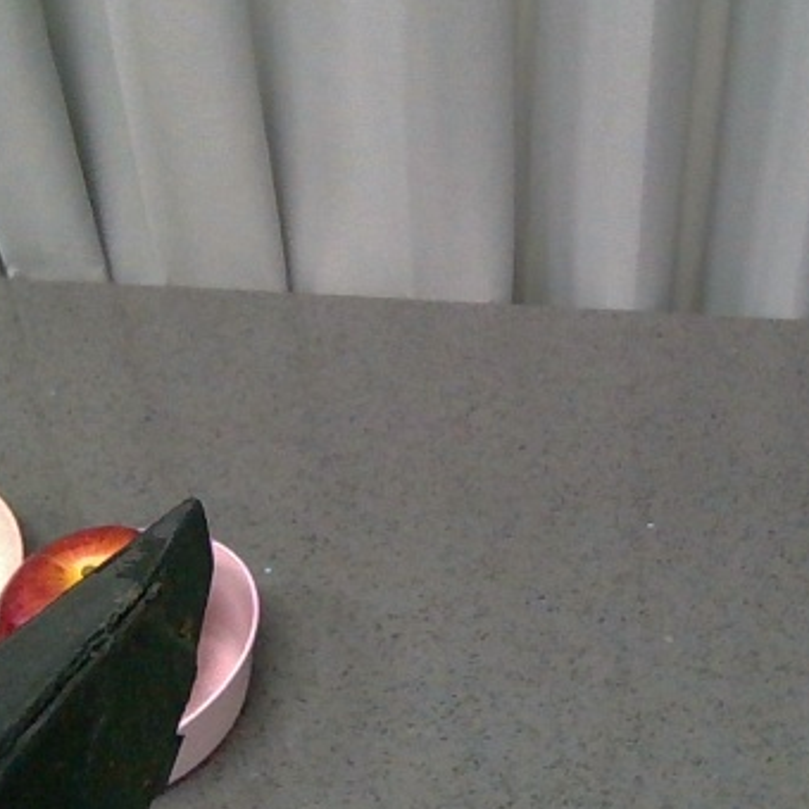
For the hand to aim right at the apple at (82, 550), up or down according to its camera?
down
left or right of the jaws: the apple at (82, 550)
left
